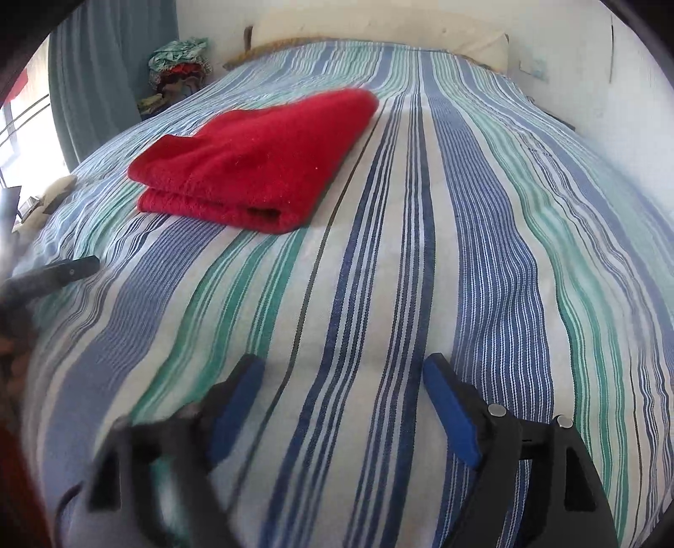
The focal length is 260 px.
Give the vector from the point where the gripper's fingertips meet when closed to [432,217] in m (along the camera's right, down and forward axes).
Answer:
(0.052, -0.079, 0.010)

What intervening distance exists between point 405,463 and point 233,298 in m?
0.10

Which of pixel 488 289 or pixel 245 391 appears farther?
pixel 488 289

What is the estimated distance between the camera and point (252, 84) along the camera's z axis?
33.37 inches

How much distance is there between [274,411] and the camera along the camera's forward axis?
8.0 cm

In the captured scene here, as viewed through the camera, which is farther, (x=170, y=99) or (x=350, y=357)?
(x=170, y=99)

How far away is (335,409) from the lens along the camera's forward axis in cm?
7.9

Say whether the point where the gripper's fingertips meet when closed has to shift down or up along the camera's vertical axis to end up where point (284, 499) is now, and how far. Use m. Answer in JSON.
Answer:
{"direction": "down", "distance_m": 0.028}

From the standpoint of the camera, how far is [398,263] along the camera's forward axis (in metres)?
0.12

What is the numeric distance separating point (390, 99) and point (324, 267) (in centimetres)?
38.7

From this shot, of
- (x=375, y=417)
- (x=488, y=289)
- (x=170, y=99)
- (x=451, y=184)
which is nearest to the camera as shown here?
(x=375, y=417)

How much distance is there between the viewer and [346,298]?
0.353ft

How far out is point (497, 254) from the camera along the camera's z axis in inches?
4.68

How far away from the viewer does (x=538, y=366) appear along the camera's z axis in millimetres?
83

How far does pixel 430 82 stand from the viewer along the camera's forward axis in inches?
27.86

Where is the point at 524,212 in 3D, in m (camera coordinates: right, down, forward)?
(0.133, -0.057, 0.147)

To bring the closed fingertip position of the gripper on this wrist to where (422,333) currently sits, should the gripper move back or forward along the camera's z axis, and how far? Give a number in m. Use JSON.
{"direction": "back", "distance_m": 0.033}

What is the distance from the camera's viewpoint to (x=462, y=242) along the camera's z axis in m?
0.12

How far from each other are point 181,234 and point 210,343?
0.09m

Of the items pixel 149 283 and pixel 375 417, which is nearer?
pixel 375 417

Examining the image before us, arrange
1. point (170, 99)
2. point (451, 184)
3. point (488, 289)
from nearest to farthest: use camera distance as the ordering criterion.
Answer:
point (488, 289) < point (451, 184) < point (170, 99)

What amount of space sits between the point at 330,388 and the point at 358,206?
0.344ft

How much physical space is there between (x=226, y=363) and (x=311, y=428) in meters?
0.04

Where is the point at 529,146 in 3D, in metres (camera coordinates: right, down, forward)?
(0.263, -0.201, 0.247)

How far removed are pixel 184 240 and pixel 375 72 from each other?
1.15m

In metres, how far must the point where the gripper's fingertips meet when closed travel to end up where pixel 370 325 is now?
0.04

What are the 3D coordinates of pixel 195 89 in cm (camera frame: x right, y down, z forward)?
(-115.8, -161.1, 136.3)
